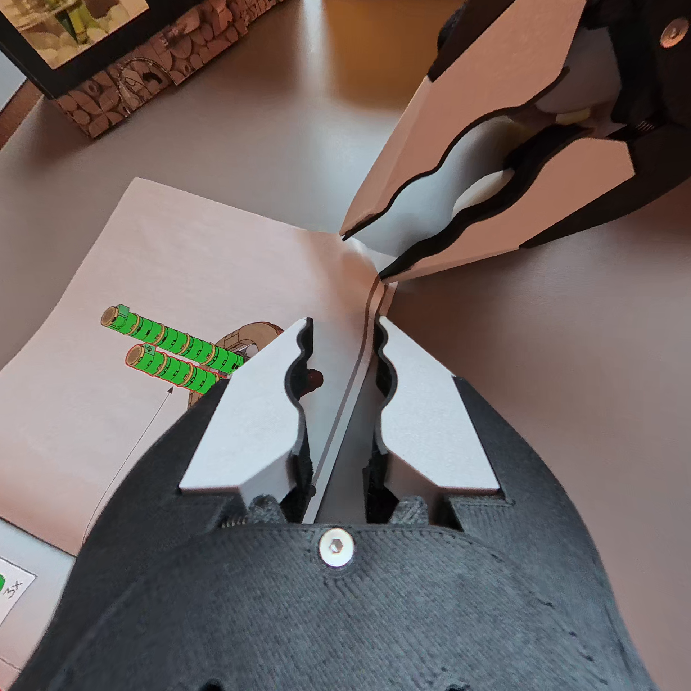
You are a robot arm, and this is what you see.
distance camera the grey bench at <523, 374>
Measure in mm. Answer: 147 millimeters
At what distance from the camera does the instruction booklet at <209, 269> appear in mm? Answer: 166 millimeters
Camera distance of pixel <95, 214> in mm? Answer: 176 millimeters
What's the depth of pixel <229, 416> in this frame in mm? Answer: 80 millimeters
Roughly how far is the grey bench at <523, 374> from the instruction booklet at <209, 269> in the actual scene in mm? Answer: 179 millimeters
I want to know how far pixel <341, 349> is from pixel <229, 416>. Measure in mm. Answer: 80 millimeters
